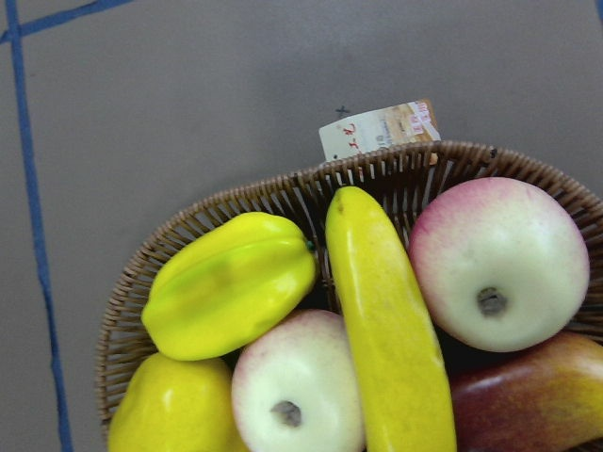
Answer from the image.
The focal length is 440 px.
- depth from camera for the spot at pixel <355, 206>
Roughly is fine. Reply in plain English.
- The camera is separated from the spot at pixel <355, 206> by 211 mm.
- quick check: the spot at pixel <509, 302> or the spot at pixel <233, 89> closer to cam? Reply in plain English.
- In the depth comparison of the spot at pixel <509, 302> and the spot at pixel <233, 89>, the closer one is the spot at pixel <509, 302>.
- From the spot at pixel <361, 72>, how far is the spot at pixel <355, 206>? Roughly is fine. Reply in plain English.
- distance from the spot at pixel <361, 72> to the spot at pixel <355, 206> is roughly 119 mm
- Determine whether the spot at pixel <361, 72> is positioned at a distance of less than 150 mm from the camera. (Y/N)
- N.
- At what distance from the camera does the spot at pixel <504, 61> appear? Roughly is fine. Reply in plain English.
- From the lens, the spot at pixel <504, 61> is about 270 mm away.
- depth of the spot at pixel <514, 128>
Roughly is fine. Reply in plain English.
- The picture puts the spot at pixel <514, 128> at a depth of 268 mm.
